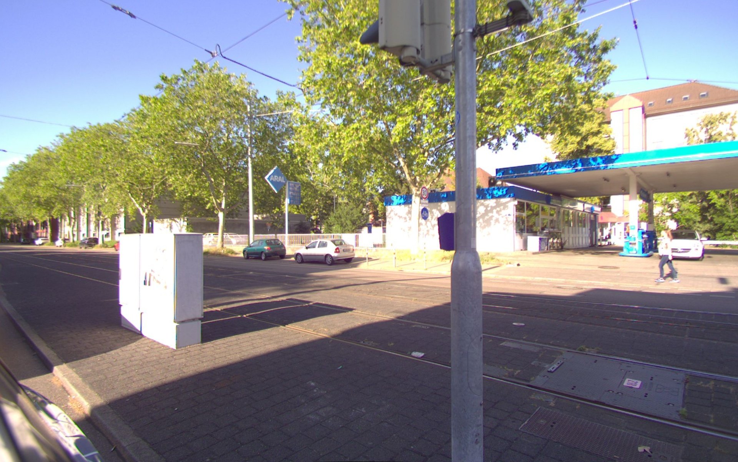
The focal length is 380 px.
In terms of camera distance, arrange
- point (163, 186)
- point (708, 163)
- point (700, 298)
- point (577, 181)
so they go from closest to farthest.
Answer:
point (700, 298) < point (708, 163) < point (577, 181) < point (163, 186)

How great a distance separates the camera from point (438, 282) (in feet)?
38.6

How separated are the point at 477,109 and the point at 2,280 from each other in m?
17.7

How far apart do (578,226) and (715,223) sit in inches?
807

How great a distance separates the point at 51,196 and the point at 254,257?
49.3 meters

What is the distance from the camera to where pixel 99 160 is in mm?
42315

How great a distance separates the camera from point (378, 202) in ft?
237

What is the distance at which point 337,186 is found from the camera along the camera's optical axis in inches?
2220

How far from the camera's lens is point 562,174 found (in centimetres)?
2146

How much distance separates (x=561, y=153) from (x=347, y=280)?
48715 millimetres

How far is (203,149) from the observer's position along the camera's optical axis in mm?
30295

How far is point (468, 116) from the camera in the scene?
198cm

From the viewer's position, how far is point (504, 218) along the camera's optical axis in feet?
75.7

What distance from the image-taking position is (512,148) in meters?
20.5

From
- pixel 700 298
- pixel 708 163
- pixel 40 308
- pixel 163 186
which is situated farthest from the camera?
pixel 163 186

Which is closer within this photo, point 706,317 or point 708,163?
point 706,317

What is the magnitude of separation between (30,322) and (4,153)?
1853 cm

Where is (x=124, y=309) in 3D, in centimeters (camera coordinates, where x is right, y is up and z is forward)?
(-470, -152, 755)

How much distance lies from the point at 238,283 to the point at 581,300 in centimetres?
878

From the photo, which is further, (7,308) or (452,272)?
(452,272)

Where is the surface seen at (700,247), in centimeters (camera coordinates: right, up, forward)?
(1592, -83, 1811)

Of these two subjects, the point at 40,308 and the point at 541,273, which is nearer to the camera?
the point at 40,308

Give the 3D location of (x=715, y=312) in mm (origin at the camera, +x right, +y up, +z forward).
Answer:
(6182, -1401, 6727)
